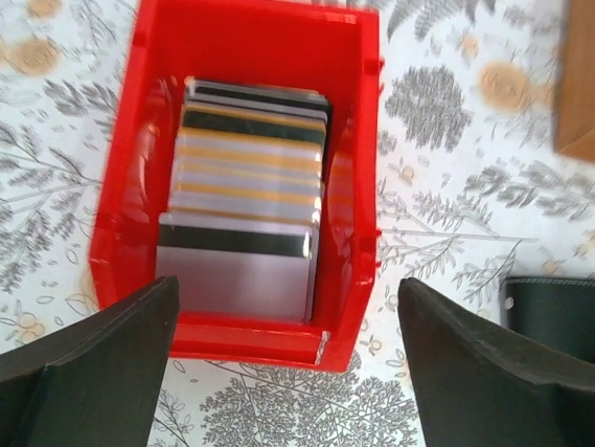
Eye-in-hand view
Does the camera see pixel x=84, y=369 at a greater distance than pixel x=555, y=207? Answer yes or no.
No.

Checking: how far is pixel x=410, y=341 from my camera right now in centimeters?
13.3cm.

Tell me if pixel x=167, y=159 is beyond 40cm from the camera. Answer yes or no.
No.

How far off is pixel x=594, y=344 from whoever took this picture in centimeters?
25.2cm.

